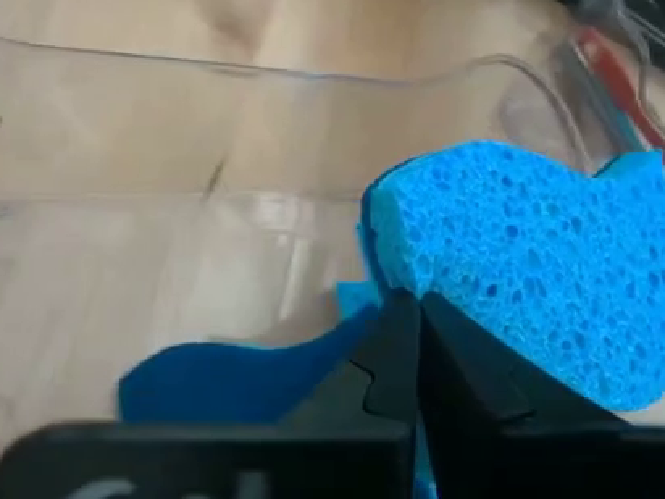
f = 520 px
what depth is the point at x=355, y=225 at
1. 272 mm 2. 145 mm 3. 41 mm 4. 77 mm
1
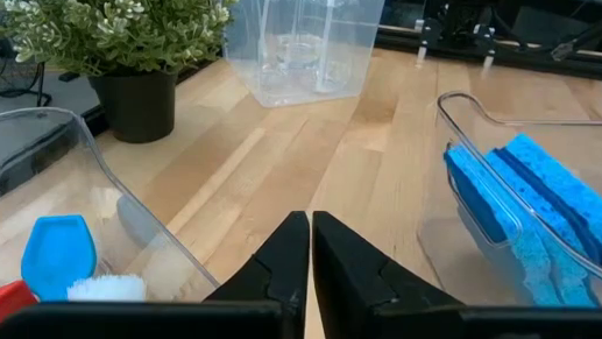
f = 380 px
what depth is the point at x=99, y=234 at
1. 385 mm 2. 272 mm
2
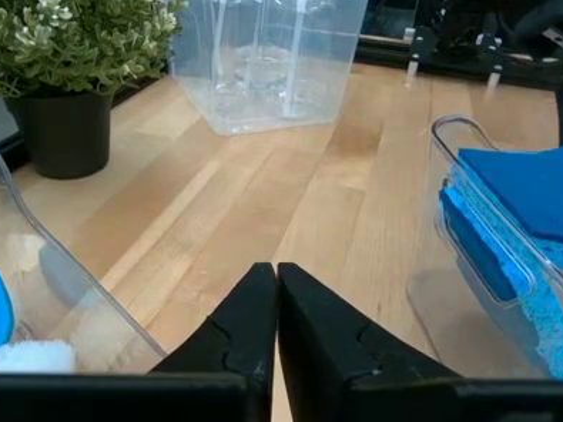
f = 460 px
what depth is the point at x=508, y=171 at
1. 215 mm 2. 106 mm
1
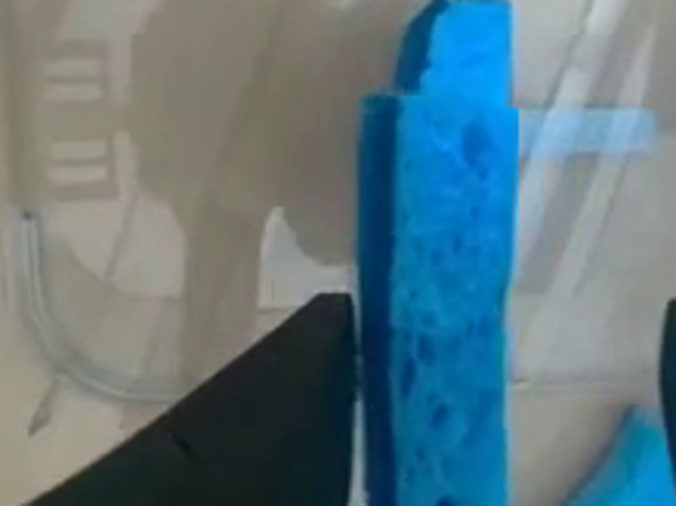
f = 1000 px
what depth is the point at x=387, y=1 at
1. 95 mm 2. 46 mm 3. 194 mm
3
